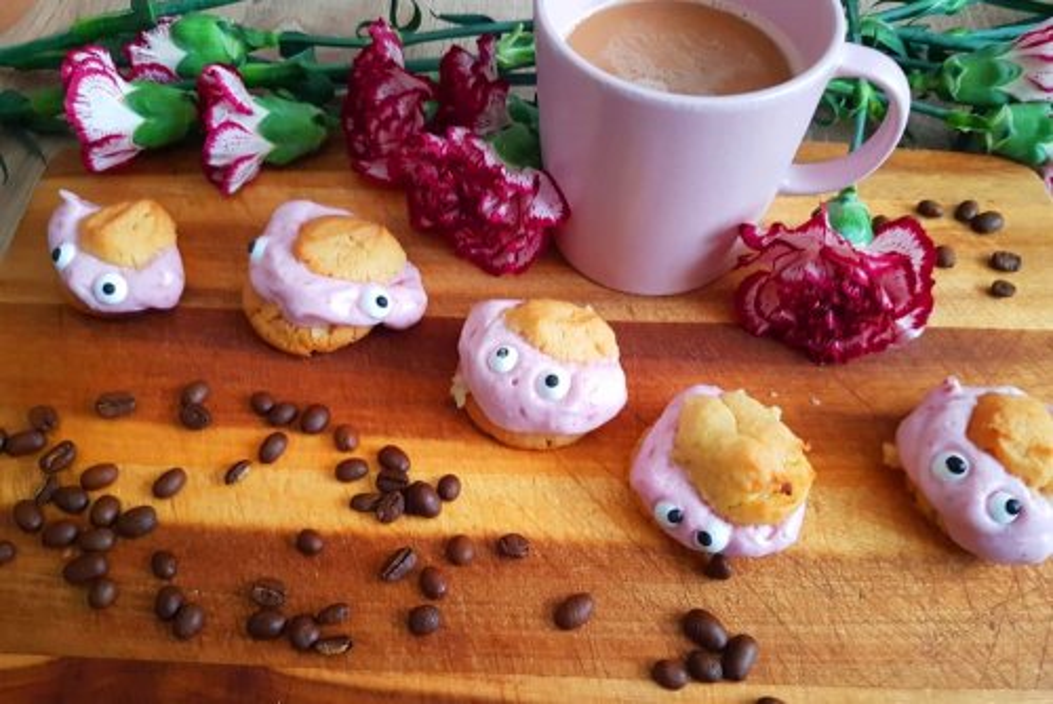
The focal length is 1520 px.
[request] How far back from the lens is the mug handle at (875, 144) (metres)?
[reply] 0.486 metres, roughly.
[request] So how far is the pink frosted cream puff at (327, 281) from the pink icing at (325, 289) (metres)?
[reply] Around 0.003 metres, point to point.
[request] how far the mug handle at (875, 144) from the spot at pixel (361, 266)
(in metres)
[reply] I get 0.168 metres.
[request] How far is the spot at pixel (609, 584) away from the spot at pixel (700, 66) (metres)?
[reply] Just about 0.163 metres.
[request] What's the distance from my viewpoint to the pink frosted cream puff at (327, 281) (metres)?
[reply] The pink frosted cream puff at (327, 281) sits about 0.477 metres away.
